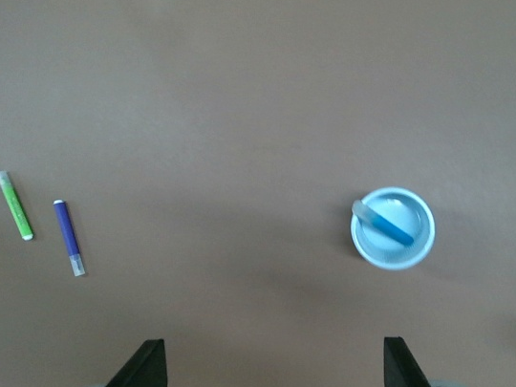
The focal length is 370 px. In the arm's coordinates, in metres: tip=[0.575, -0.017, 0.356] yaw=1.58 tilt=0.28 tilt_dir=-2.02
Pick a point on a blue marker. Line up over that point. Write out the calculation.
Blue marker: pixel (385, 224)
Going straight down, the gripper lands at: (353, 252)
Gap right in the picture: about 0.044 m
Gap up in the picture: about 0.043 m
Picture right, in the arm's axes = (cos(yaw), sin(yaw)) = (cos(1.58), sin(1.58)) = (-0.009, 1.000)
Picture up, in the arm's axes = (-sin(yaw), cos(yaw)) = (-1.000, -0.009)
Move = gap right * picture right + gap up * picture up = 0.044 * (-0.009, 1.000) + 0.043 * (-1.000, -0.009) = (-0.043, 0.044) m
Goal = tip + move = (0.575, -0.017) + (-0.043, 0.044) = (0.532, 0.027) m
Length of the move = sqrt((-0.043)^2 + 0.044^2) = 0.062 m
Lined up to begin with (within 0.02 m)? 0.062 >= 0.02, so no
